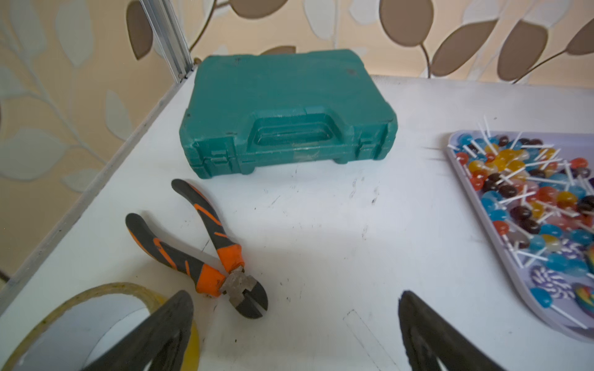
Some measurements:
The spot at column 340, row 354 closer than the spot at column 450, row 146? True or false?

True

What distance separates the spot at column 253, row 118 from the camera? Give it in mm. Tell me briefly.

234 millimetres, roughly.

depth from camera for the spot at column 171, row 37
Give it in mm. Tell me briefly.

The spot at column 171, row 37 sits about 393 millimetres away.

